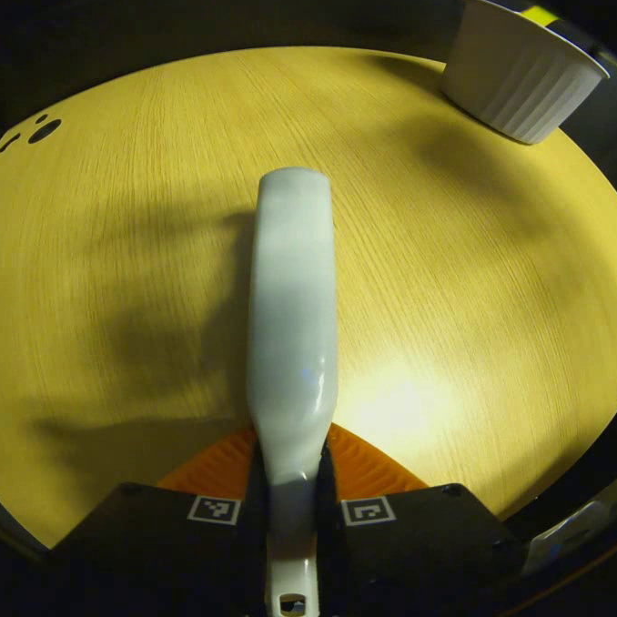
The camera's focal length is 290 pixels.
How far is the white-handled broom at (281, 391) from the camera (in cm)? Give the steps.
Real span ≈ 3.5 cm
Edges: (247, 391), (337, 391)
Span in pixels = 337 − 247 = 90 px
Depth = focal length × real span ÷ span in pixels = 290 × 3.5 ÷ 90 = 11.3 cm
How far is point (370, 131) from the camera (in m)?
0.22
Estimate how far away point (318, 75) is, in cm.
24.2
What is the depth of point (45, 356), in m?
0.15
